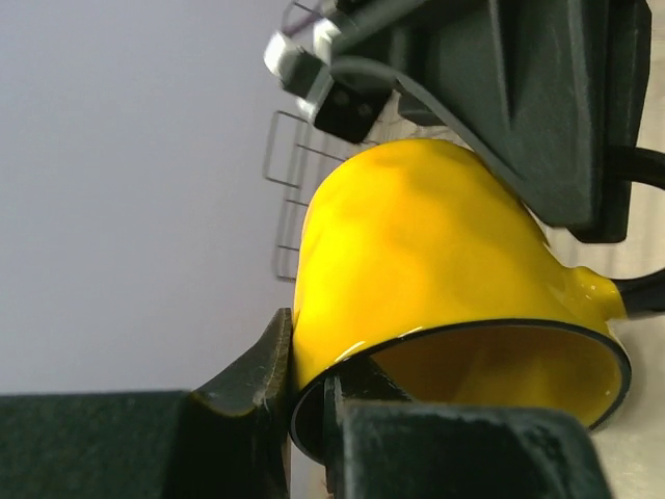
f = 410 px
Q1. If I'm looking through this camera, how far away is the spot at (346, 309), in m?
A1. Its depth is about 0.098 m.

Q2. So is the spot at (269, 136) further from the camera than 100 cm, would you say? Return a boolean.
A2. False

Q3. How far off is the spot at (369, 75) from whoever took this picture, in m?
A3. Estimated at 0.162 m.

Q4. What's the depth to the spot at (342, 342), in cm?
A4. I'd estimate 9.3 cm.

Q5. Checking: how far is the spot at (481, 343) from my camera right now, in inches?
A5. 5.8 in or so.

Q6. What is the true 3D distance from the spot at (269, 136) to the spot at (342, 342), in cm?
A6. That's roughly 76.0 cm.

